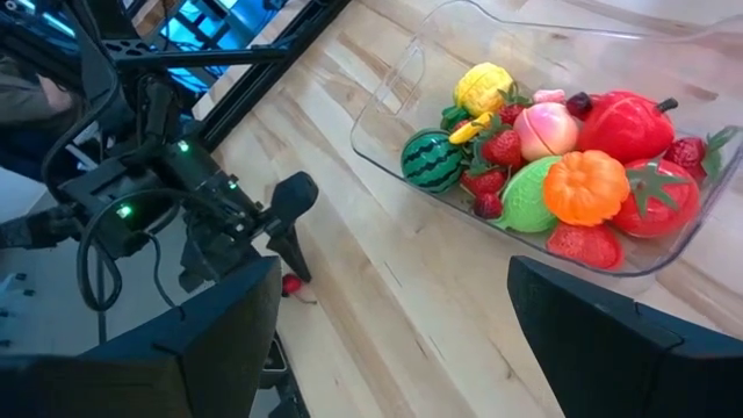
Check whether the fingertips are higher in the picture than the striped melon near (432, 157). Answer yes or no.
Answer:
no
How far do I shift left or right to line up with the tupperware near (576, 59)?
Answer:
19.3cm right
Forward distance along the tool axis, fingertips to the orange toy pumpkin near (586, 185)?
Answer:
13.9cm
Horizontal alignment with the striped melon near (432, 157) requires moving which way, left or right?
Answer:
right
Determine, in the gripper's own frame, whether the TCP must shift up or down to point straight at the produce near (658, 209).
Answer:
down
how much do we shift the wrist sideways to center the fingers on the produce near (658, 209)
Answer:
17.7cm right
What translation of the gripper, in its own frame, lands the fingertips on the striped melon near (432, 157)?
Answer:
4.6cm right, 2.3cm down, 24.5cm forward
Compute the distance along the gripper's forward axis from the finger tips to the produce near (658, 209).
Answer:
13.3cm
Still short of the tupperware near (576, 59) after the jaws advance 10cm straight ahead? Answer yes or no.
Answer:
yes
